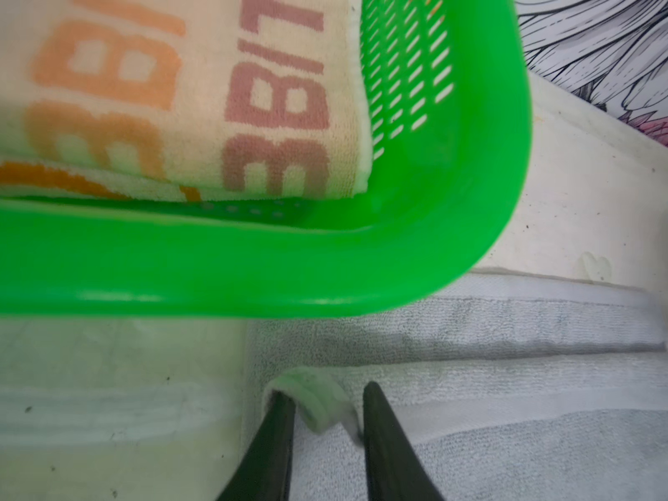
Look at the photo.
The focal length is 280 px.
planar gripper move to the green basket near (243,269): Left: 0.6 in, up: 2.4 in
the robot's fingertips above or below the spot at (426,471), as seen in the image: Above
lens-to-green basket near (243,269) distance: 1.9 in
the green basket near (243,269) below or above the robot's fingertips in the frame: Above
